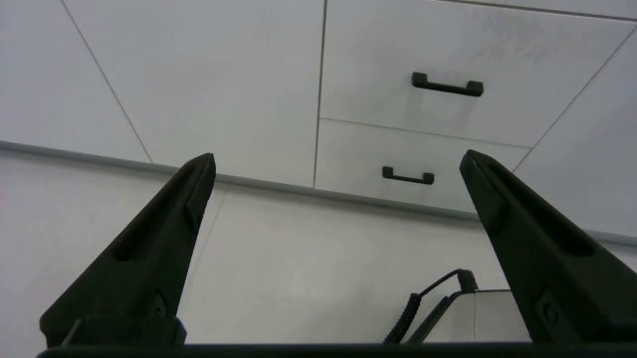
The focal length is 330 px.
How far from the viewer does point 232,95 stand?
54.0 cm

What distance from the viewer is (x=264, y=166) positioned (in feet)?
2.163

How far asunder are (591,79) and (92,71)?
76.7 cm

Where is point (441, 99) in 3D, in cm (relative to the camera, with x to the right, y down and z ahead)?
(18.4, -12.7, 48.4)

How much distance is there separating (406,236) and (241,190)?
40.9 cm

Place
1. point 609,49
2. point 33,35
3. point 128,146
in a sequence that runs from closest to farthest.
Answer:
1. point 609,49
2. point 33,35
3. point 128,146

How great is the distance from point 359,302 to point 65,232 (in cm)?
67.9

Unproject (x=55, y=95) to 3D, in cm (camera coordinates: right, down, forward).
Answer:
(-50.4, -17.0, 60.7)

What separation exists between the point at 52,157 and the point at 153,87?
522 mm

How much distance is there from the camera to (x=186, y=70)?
0.517 m

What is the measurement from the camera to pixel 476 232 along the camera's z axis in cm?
76.0

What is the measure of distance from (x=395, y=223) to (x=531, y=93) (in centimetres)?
39.9

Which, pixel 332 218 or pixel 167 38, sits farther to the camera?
pixel 332 218

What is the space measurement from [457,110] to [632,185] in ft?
1.144

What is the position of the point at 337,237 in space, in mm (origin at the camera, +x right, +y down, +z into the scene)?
(43, 119, 735)

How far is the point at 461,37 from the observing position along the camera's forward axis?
1.353 feet

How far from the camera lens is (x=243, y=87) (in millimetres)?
525

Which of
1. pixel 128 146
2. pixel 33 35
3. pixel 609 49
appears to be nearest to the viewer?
pixel 609 49

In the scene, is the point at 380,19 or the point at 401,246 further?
the point at 401,246

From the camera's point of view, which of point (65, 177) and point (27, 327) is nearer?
point (27, 327)

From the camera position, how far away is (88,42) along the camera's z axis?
50.9 cm

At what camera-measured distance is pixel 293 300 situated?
0.647m

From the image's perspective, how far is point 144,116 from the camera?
609 mm
